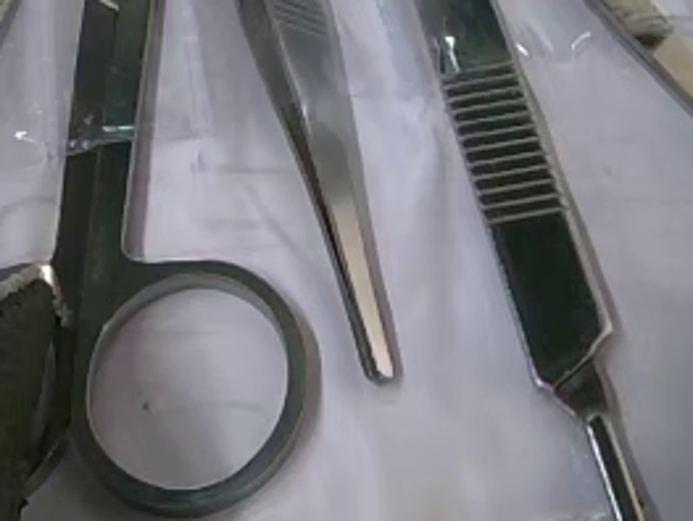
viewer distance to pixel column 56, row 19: 0.128 m
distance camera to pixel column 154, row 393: 0.100 m
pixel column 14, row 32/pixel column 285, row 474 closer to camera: pixel column 285, row 474
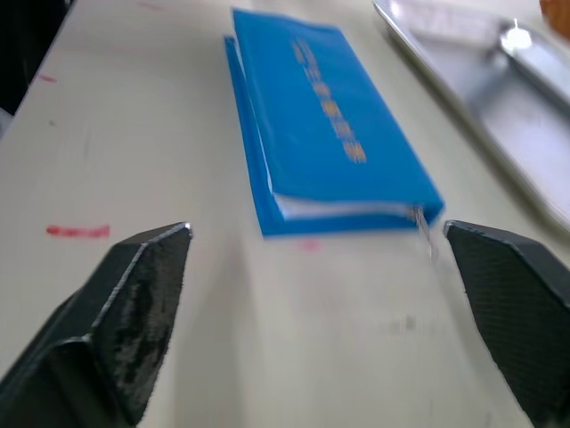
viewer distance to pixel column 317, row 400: 0.111 m
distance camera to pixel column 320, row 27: 0.250 m
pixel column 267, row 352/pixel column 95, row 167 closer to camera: pixel column 267, row 352
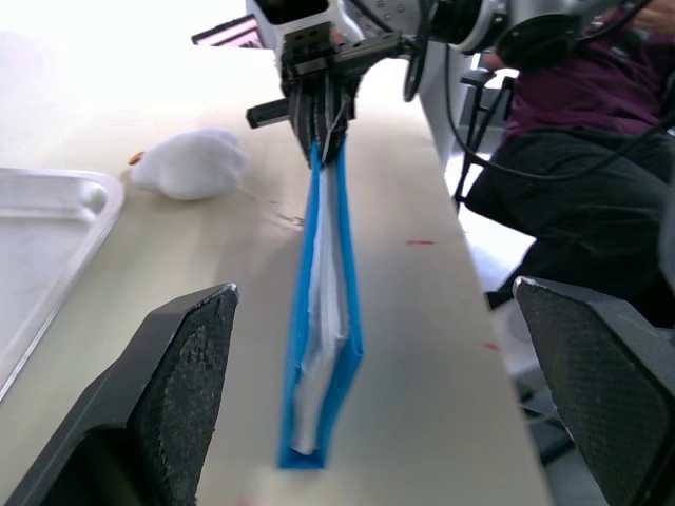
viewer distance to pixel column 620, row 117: 0.872 m
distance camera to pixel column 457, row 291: 0.270 m
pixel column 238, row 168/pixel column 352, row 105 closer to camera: pixel column 352, row 105
